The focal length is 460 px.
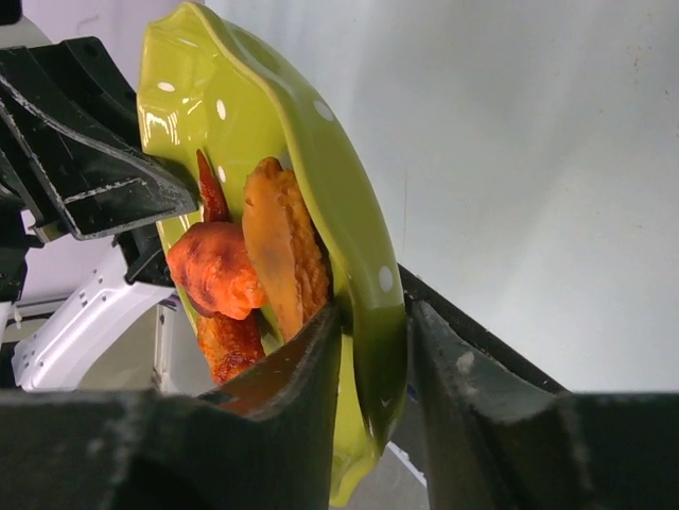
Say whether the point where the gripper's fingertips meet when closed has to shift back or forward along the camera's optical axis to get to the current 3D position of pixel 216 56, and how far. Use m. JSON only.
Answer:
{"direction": "forward", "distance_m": 0.037}

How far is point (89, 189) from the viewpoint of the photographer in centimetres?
25.7

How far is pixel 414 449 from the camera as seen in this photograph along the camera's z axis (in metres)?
0.381

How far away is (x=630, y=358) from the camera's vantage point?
240mm

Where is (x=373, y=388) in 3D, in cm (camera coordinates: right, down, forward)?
(0.9, 3.5, 12.1)

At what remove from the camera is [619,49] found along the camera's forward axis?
0.227 m

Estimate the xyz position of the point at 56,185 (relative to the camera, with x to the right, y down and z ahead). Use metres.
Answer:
(-0.148, -0.037, 0.251)

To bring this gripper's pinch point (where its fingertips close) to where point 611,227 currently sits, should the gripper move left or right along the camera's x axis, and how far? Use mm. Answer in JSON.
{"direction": "right", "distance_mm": 139}

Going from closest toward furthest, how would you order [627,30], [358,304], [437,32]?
[358,304] → [627,30] → [437,32]

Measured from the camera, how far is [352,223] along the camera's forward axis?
12.0 cm

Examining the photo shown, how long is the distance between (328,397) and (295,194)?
2.53 inches

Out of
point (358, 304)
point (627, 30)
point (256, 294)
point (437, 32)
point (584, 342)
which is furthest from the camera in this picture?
point (437, 32)

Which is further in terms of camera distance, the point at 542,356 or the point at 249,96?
the point at 542,356

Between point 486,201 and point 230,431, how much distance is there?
0.285m

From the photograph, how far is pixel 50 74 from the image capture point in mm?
255

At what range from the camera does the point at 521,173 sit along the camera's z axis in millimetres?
280

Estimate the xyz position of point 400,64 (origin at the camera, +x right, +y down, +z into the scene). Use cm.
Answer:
(4.8, -14.7, 35.0)

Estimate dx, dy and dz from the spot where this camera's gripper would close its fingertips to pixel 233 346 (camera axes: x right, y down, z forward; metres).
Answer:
(-0.057, 0.022, 0.052)

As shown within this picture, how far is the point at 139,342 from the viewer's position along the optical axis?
0.924 metres

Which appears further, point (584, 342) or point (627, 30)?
point (584, 342)

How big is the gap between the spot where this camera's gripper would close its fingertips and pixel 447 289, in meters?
0.203

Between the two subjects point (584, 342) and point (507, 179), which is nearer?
point (584, 342)

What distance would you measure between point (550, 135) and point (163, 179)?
0.707 feet

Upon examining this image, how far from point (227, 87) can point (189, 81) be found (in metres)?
0.024

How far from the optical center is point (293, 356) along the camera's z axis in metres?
0.096

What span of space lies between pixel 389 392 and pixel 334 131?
7.4cm

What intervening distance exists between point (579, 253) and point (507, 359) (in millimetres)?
91
